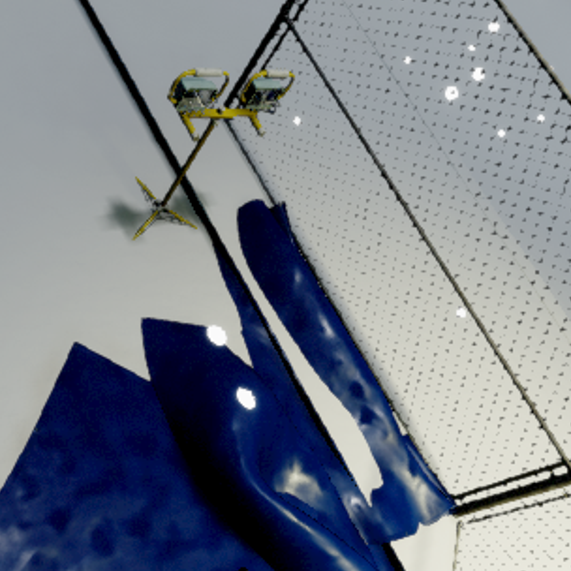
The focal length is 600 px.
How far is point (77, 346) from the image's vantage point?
4957 millimetres

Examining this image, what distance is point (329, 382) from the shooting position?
612 centimetres

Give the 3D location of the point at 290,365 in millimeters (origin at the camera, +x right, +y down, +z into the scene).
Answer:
(29, 834, 6086)

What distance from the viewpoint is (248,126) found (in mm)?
7621

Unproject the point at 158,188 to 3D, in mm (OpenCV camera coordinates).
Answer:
(-1373, -1002, 6460)

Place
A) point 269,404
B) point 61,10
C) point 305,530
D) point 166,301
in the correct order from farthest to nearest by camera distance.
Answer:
point 61,10, point 166,301, point 269,404, point 305,530

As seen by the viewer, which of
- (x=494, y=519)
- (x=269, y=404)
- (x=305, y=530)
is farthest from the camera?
(x=494, y=519)

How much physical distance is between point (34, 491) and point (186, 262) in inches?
109

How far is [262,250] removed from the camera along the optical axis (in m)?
6.42

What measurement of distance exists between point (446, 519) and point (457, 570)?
49 centimetres

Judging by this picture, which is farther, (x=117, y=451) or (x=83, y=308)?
(x=83, y=308)

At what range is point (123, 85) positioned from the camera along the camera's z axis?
6.99 metres

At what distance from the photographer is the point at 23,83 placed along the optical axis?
20.3ft

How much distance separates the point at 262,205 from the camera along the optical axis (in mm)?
6716

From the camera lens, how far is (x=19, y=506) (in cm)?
402

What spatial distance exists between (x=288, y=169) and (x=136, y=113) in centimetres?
192

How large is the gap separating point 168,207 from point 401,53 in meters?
7.22

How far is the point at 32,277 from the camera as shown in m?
5.09

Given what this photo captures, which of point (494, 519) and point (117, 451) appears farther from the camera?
point (494, 519)

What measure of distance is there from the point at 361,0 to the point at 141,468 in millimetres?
10122

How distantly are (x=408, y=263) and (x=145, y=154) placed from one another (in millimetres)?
3563

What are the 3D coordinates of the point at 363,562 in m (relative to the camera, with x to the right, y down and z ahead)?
(0.64, 2.31, 4.83)

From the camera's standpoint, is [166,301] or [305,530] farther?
[166,301]
